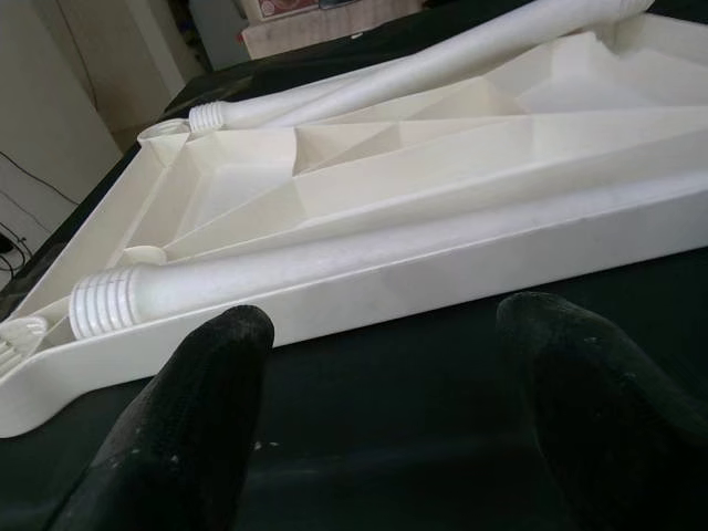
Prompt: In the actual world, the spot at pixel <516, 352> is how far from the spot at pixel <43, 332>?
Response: My estimate is 0.21 m.

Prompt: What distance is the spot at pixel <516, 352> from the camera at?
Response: 0.09 m.

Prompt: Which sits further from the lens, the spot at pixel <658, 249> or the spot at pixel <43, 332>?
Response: The spot at pixel <43, 332>, I'd say.

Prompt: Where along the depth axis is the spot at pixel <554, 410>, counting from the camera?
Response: Somewhere near 0.08 m.

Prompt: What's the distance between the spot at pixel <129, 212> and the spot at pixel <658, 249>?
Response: Somewhere around 0.31 m.

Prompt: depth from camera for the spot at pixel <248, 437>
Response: It's about 0.08 m away.

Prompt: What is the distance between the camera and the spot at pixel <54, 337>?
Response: Estimated at 0.20 m.

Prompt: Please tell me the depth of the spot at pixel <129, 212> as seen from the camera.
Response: Looks like 0.31 m.

